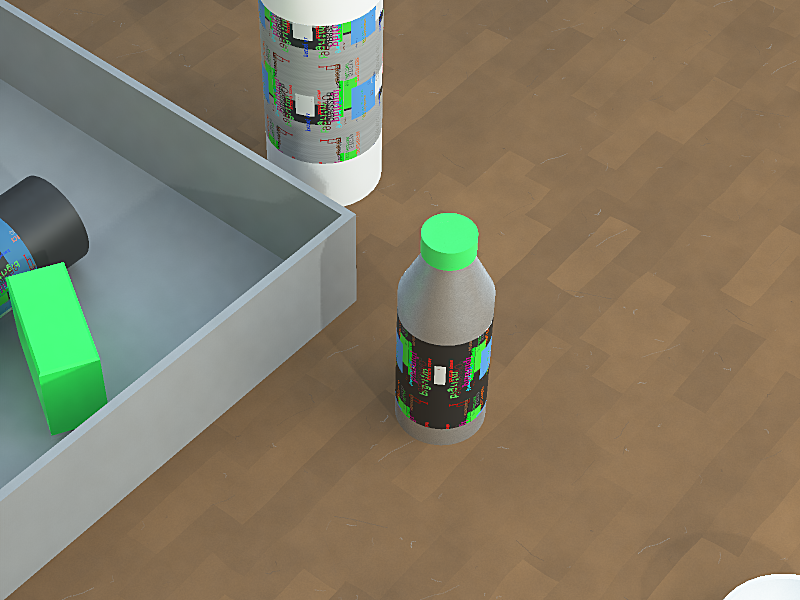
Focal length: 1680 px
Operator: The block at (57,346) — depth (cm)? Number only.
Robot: 93.7
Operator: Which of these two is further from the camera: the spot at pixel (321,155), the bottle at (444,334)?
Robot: spot at pixel (321,155)
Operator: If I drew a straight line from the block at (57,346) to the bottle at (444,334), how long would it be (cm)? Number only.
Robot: 21.9
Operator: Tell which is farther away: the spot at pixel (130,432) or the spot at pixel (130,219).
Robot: spot at pixel (130,219)
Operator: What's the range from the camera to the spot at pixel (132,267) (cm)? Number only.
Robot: 105.5
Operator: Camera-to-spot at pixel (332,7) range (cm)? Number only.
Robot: 97.9
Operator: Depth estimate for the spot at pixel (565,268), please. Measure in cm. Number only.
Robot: 106.5
